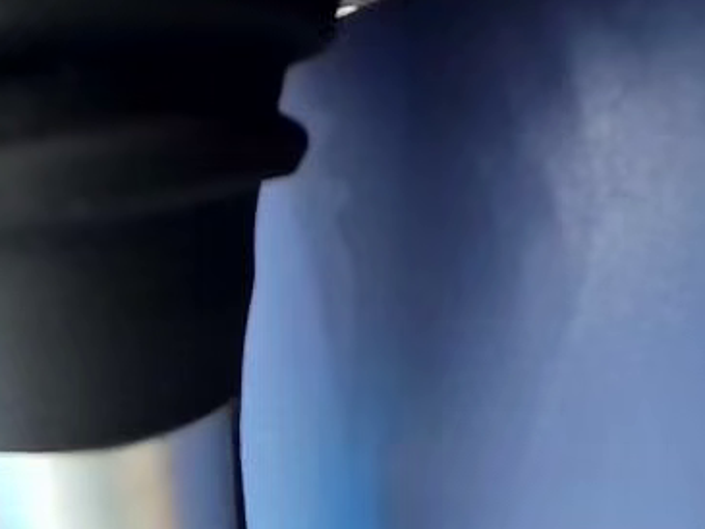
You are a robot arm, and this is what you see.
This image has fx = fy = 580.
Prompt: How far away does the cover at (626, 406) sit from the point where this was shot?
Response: 0.103m

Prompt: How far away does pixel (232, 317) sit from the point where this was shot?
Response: 0.082m

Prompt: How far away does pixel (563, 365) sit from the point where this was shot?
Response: 0.108m

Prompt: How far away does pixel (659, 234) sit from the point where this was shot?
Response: 0.101m

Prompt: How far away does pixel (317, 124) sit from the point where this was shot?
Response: 0.118m

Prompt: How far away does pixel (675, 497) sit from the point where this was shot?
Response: 0.103m

